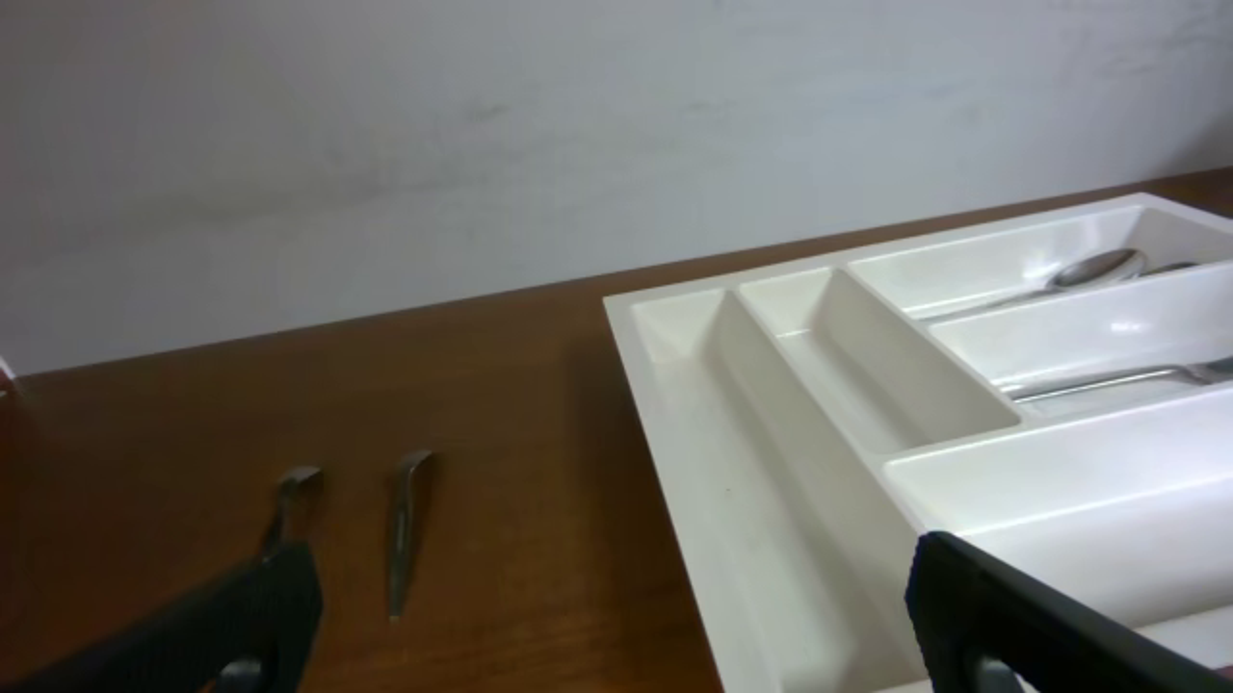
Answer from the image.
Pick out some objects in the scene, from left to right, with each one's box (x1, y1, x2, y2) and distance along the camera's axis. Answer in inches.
1. metal spoon: [260, 466, 324, 556]; 15.5 in
2. metal spoon: [387, 450, 432, 622]; 13.6 in
3. white cutlery tray: [605, 194, 1233, 693]; 13.0 in
4. metal spoon: [925, 248, 1146, 321]; 18.1 in
5. metal spoon: [1004, 356, 1233, 402]; 14.4 in

